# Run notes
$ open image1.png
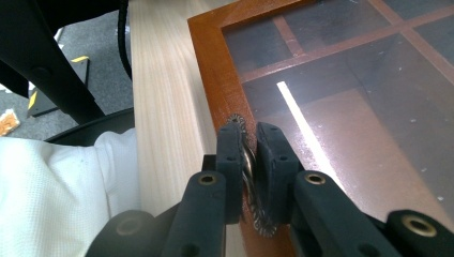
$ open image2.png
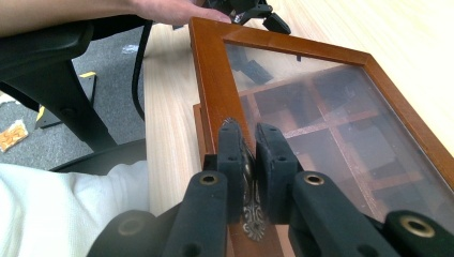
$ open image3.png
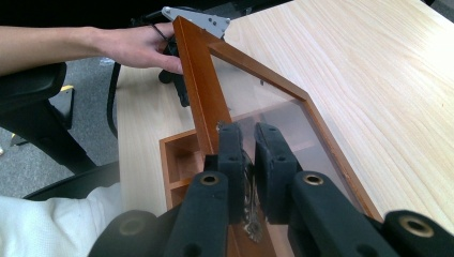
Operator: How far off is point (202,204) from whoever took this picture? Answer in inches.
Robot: 2.4 inches from the camera.
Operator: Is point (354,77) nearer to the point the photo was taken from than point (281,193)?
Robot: no
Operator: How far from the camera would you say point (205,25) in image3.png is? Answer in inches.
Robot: Approximately 11.5 inches.
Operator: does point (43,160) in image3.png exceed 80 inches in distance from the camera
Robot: no
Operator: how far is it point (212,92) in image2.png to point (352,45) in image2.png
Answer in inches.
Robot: Looks like 10.7 inches.
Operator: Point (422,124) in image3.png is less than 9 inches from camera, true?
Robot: no
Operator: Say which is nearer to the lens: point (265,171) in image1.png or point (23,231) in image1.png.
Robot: I'd say point (265,171) in image1.png.
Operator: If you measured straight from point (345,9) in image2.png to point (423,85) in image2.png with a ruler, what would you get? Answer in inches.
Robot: Best guess: 6.8 inches.
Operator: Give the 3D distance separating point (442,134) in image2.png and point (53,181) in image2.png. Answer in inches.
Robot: ~19.3 inches
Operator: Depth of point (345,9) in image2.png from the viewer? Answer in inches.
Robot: I'd say 14.7 inches.
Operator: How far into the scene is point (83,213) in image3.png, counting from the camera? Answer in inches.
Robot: Roughly 15.1 inches.
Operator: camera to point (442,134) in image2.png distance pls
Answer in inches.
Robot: Around 9.8 inches.
